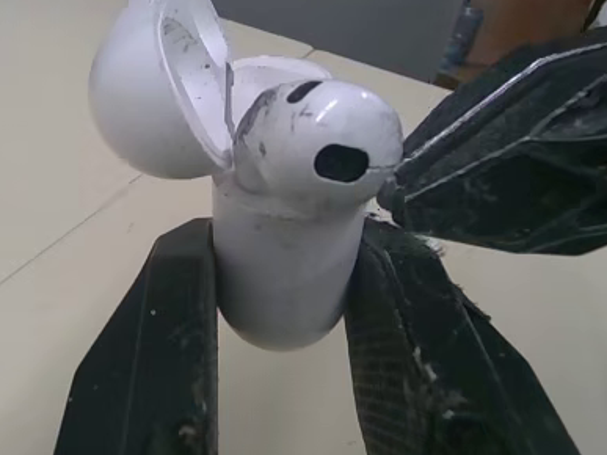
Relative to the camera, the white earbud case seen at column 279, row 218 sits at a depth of 7.1cm.
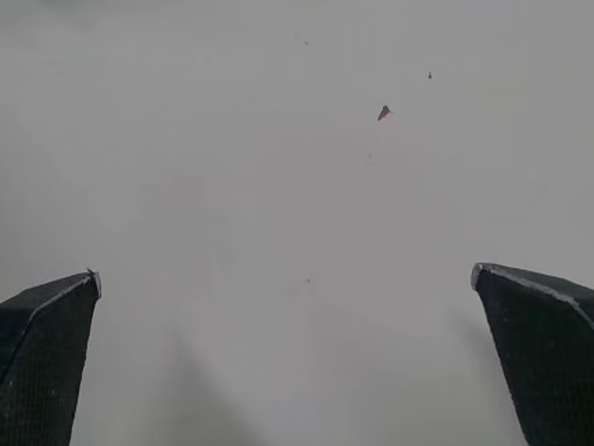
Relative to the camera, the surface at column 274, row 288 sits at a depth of 15.1cm.
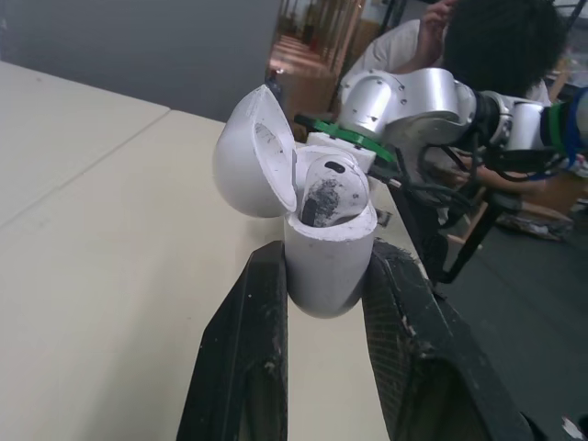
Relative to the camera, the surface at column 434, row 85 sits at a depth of 31.3cm.
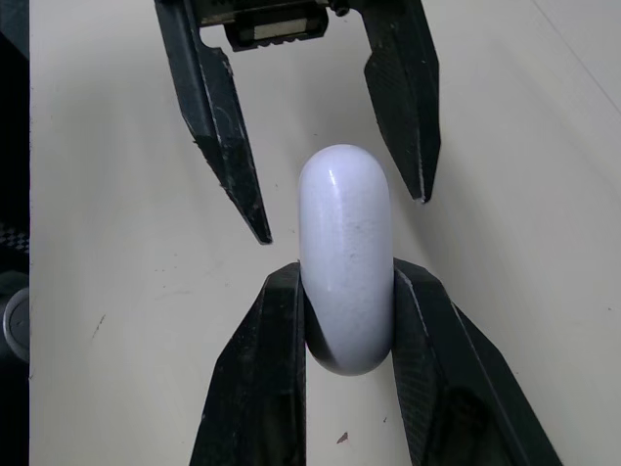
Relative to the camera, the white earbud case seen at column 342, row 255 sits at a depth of 7.6cm.
